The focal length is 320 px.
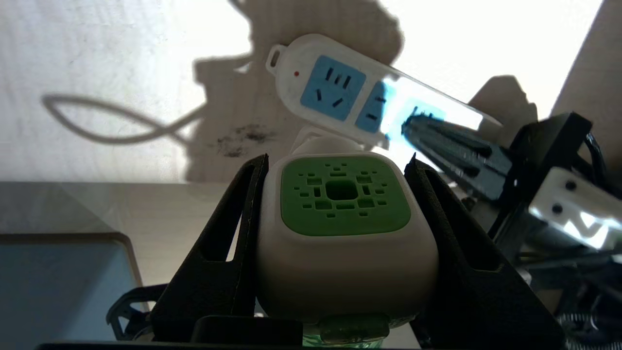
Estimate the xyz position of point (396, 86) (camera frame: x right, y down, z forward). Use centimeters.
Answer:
(5.7, -6.3, 21.3)

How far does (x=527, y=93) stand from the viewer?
9.33 inches

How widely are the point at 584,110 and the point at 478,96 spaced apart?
9.9cm

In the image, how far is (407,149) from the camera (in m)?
0.238

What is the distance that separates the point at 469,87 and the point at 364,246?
0.655ft

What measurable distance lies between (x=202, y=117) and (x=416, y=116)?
149 mm

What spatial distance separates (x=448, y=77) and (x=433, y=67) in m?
0.014

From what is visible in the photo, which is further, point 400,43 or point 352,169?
point 400,43

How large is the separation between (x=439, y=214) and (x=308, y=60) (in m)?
0.145

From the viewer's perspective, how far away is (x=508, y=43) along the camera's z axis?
0.703ft

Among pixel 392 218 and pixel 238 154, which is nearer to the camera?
pixel 392 218

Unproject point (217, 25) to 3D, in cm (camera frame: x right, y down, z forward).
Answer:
(-5.7, -9.3, 18.9)

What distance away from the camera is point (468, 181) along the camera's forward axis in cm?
20.5

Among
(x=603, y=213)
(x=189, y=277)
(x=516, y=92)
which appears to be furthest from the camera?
(x=516, y=92)

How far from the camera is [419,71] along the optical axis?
21.6cm

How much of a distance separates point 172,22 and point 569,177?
246 mm

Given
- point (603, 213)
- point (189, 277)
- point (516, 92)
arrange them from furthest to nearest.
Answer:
point (516, 92)
point (603, 213)
point (189, 277)

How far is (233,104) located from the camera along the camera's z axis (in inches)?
8.56

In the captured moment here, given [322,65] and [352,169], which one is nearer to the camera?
[352,169]

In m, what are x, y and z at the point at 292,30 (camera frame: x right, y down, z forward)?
(-0.012, -0.093, 0.196)

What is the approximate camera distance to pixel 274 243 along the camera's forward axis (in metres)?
0.078

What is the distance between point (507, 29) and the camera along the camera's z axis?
8.23 inches

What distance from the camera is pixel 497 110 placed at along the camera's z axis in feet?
0.797
